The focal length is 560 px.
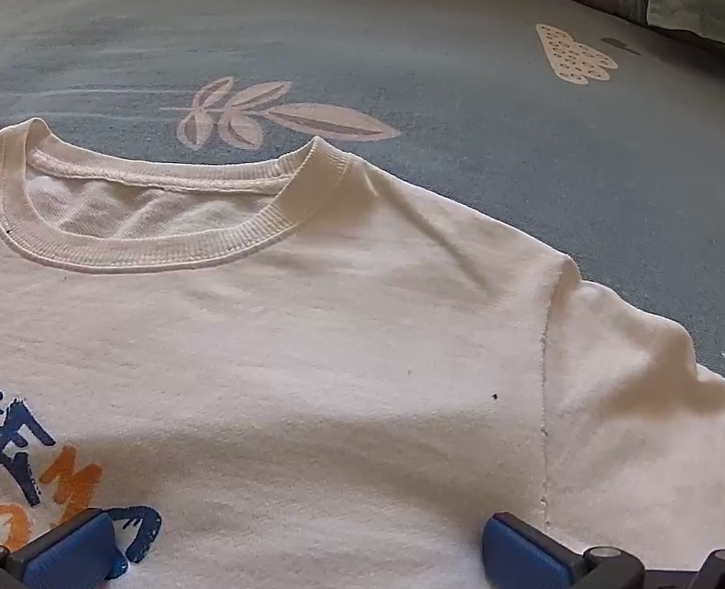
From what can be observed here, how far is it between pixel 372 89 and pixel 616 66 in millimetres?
249

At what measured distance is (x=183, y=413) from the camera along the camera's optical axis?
155 mm

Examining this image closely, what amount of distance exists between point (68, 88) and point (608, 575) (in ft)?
1.196

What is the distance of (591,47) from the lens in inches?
17.65

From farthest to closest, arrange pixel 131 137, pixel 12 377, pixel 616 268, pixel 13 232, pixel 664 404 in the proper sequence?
1. pixel 131 137
2. pixel 616 268
3. pixel 13 232
4. pixel 664 404
5. pixel 12 377

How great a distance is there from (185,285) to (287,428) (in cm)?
6.9

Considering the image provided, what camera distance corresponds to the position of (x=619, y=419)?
170 mm

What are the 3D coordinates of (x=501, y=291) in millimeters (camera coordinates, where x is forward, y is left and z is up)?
(202, -50, 2)

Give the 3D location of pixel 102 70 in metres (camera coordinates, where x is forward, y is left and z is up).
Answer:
(0.325, 0.162, 0.152)

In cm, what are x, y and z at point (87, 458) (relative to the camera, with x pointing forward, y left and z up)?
(14.2, 7.7, -4.5)

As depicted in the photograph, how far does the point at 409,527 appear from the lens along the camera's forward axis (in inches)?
5.43

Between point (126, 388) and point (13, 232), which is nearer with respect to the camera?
point (126, 388)

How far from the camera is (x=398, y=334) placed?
184 millimetres

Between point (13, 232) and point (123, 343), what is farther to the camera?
point (13, 232)

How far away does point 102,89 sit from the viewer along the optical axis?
30.5 centimetres

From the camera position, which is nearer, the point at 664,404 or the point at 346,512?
the point at 346,512

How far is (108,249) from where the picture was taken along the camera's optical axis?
0.203 metres

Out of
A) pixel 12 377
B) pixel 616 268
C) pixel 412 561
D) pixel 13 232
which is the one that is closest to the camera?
pixel 412 561

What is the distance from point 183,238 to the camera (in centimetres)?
21.0

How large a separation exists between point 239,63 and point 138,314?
0.212 metres

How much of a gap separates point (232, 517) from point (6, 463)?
0.234 ft

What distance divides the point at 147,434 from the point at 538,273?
0.483 feet

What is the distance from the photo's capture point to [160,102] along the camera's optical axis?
0.964ft
